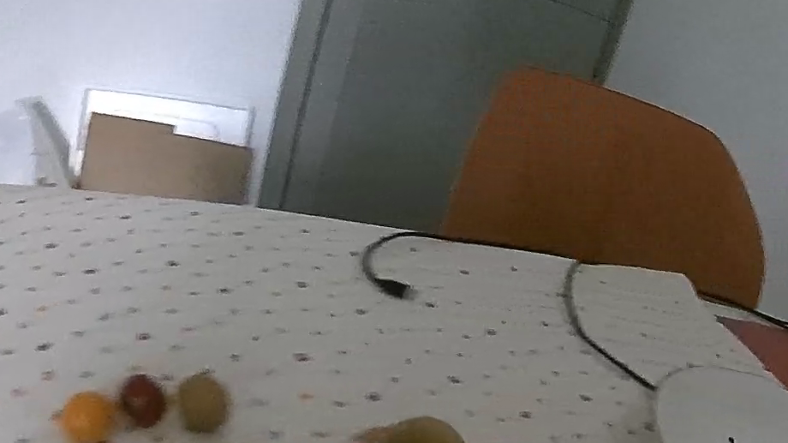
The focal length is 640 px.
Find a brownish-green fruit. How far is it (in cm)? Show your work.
Position in the image: (204, 401)
Opposite edges: (204, 373), (204, 433)
Apparent size = 433 - 373 = 60 px
Actual size: about 2.8 cm
Depth = focal length * actual size / apparent size = 640 * 2.8 / 60 = 29.9 cm
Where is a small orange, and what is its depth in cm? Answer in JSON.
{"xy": [90, 416], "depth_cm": 24.7}
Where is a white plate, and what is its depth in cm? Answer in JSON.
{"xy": [703, 409], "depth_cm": 38.3}
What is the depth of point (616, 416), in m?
0.39
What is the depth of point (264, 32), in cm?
152.3
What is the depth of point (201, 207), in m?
0.49
